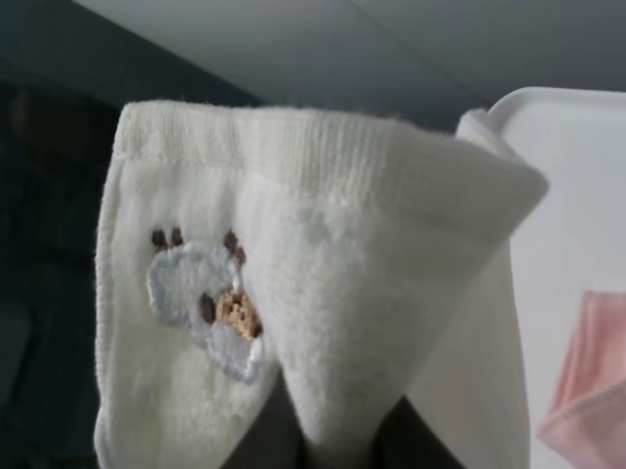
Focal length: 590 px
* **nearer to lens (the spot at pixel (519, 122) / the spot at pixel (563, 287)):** the spot at pixel (563, 287)
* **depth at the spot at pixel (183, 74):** 99.1 cm
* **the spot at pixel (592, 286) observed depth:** 35.4 cm
